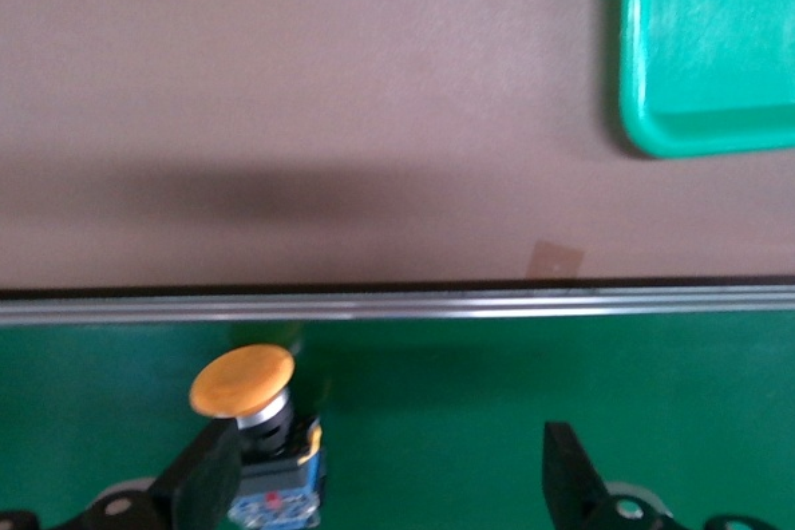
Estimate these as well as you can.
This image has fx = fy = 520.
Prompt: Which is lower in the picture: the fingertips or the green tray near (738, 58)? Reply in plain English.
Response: The fingertips are lower in the picture.

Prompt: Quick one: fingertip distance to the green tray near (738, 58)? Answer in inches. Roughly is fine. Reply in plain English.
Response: The green tray near (738, 58) lies roughly 10 in from the fingertips.

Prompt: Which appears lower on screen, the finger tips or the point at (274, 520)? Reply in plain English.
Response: The point at (274, 520) is lower in the 2D image.

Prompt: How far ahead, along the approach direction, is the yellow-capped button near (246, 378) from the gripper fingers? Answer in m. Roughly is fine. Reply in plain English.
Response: Depth-wise, along the approach, the yellow-capped button near (246, 378) lies in front of the fingers by 0.05 m.

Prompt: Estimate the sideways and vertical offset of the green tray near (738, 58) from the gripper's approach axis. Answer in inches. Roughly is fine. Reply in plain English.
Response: The in-plane displacement from the gripper axis to the green tray near (738, 58) amounts to 7 in right and 6 in up.

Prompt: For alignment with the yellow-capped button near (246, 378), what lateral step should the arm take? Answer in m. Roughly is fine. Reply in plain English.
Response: Centering the tool tip on the yellow-capped button near (246, 378) calls for a sideways translation of 0.07 m left.

